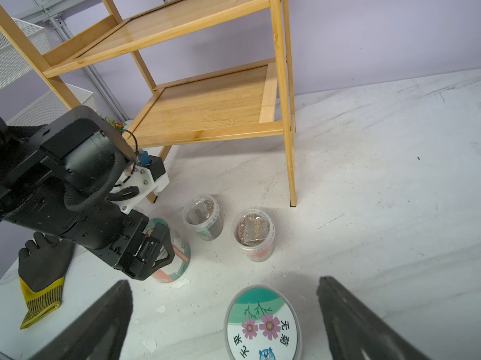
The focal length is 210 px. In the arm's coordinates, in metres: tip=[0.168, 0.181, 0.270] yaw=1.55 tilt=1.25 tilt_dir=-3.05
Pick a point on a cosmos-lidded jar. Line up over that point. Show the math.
Cosmos-lidded jar: pixel (264, 323)
Spot straight below the gripper: (278, 344)
Offset right in the picture ≈ -0.012 m
Offset up in the picture ≈ 0.017 m
Picture right, in the arm's axes = (cos(yaw), sin(yaw)) = (cos(1.55), sin(1.55)) = (0.021, 1.000)
Picture up, in the arm's axes = (-sin(yaw), cos(yaw)) = (-1.000, 0.021)
Move = offset right × picture right + offset up × picture up = -0.012 × (0.021, 1.000) + 0.017 × (-1.000, 0.021) = (-0.017, -0.012) m
Target = tip + move = (0.168, 0.181) + (-0.017, -0.012) = (0.151, 0.169) m
Distance to move = √((-0.017)² + (-0.012)²) = 0.021 m
Already lined up (within 0.02 m)? 0.021 ≥ 0.02, so no
